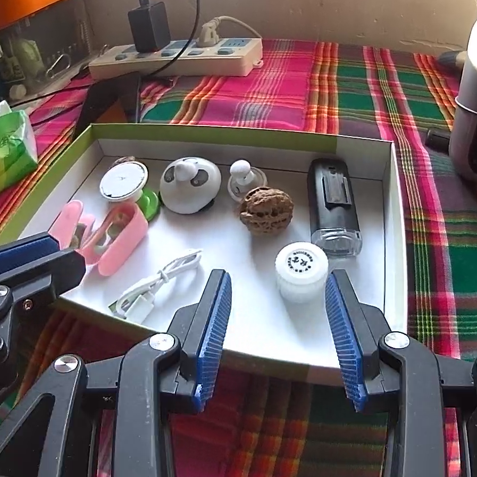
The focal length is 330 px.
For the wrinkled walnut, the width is three centimetres.
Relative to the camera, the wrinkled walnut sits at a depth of eighteen centimetres.
